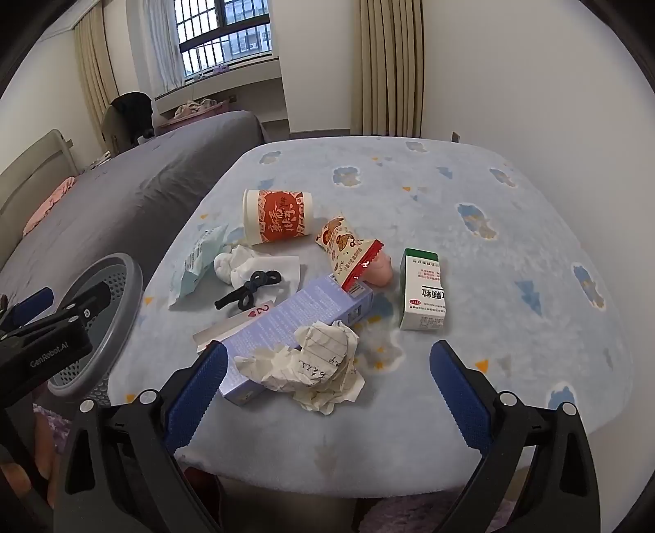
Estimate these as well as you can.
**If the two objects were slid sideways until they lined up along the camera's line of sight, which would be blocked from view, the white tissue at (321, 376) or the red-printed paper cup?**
the red-printed paper cup

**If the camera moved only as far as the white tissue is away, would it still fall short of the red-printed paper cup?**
yes

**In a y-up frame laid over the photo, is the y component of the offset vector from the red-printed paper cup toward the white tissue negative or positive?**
negative

